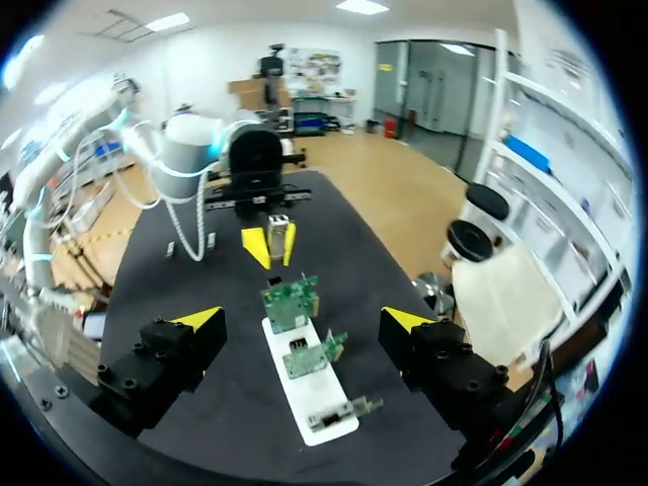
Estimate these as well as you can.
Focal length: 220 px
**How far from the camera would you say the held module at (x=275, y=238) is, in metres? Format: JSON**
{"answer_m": 0.2}

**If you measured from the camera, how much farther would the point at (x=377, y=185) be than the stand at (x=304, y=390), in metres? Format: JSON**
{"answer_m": 2.0}

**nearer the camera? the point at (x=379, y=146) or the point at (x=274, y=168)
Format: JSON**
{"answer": "point at (x=274, y=168)"}

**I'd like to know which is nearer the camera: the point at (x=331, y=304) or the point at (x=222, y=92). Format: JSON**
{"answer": "point at (x=331, y=304)"}

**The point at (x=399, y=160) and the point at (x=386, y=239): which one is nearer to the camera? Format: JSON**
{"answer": "point at (x=386, y=239)"}

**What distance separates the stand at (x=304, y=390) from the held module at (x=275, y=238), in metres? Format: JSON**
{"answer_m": 0.2}

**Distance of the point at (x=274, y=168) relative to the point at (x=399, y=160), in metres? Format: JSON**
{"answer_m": 3.2}

